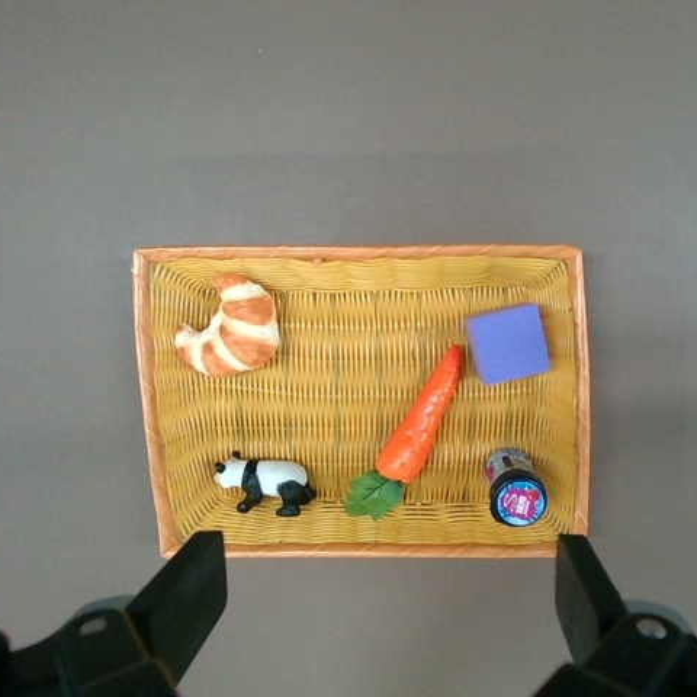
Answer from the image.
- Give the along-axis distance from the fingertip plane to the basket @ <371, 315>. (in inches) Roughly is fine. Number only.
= 16
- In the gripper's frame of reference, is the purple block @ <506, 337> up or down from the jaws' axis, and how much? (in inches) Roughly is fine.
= 2 up
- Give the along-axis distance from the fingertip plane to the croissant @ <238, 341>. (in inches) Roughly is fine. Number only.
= 14
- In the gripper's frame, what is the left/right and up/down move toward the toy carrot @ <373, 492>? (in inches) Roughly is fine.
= 2 left, then 4 down
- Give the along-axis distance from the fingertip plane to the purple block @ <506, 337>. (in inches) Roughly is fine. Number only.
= 13
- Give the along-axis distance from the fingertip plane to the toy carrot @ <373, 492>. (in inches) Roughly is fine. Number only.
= 14
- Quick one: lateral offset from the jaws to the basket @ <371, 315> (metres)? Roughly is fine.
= 0.04 left
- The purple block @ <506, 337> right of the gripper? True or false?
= True.
